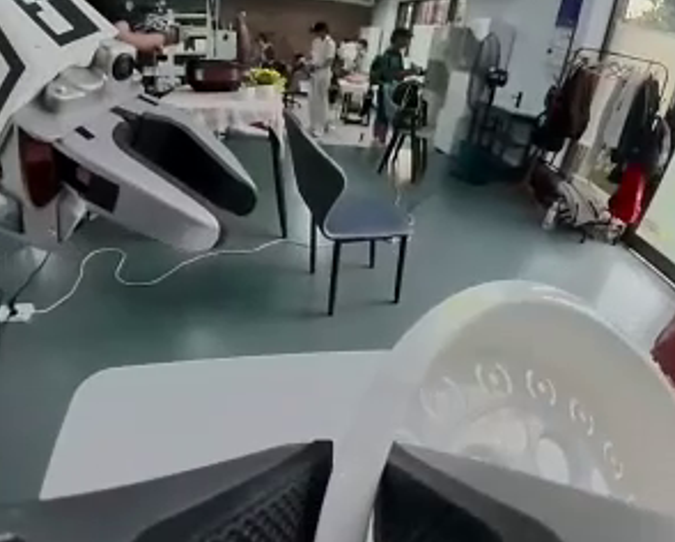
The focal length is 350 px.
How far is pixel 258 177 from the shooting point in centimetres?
275.9

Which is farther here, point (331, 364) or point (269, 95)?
point (269, 95)

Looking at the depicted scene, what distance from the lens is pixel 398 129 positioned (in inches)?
110.29

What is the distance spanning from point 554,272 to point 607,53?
2.148 metres

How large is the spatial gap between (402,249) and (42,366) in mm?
1528

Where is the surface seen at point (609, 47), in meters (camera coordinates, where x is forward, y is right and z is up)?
(2.318, 2.460, 2.076)

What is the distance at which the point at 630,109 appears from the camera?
183.4cm

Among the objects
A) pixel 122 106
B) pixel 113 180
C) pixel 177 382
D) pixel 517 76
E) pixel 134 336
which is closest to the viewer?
pixel 113 180

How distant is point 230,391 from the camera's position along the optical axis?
33.7 cm

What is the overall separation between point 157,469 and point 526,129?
3.796m

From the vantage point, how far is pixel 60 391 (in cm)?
104.2

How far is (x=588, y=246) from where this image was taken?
2.376 meters

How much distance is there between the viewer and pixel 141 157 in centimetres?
18.0

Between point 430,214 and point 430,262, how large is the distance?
666 millimetres

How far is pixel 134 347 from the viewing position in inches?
49.16

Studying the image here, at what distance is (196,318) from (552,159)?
11.339 ft

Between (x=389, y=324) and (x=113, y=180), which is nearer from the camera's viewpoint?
(x=113, y=180)

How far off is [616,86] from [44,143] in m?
3.093

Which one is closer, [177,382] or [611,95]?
[177,382]

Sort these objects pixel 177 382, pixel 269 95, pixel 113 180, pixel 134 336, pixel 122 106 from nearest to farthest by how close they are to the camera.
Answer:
pixel 113 180 → pixel 122 106 → pixel 177 382 → pixel 134 336 → pixel 269 95

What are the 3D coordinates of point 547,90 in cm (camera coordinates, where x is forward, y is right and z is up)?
(281.1, 201.6, 176.5)

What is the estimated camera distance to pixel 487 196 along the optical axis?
2.950 metres

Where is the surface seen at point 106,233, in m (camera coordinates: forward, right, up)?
(1.865, -1.371, 0.225)
